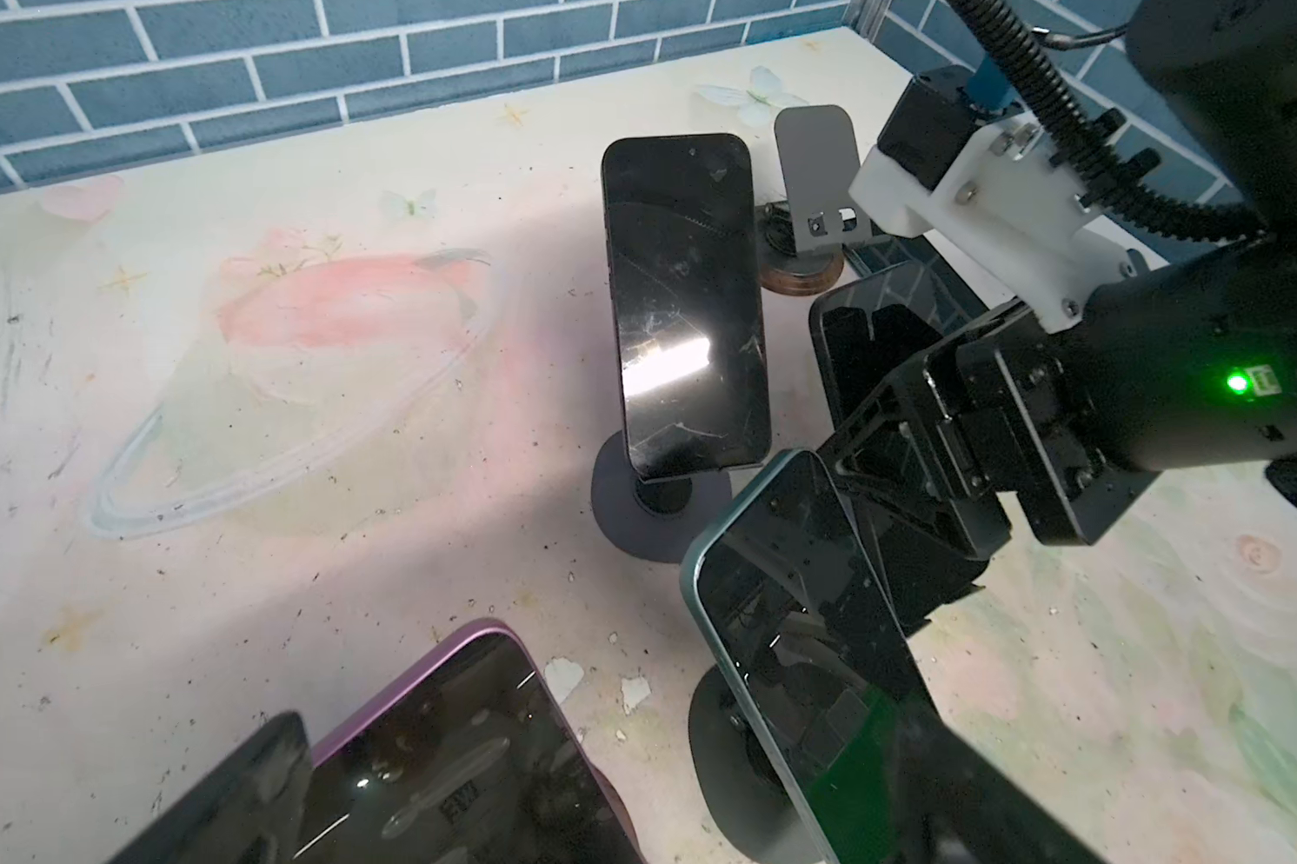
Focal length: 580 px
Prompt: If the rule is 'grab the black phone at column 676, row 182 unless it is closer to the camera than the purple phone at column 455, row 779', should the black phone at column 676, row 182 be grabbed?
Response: yes

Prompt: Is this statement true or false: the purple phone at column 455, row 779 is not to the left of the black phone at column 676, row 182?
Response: false

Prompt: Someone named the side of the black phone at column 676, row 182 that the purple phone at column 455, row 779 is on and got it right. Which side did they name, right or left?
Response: left

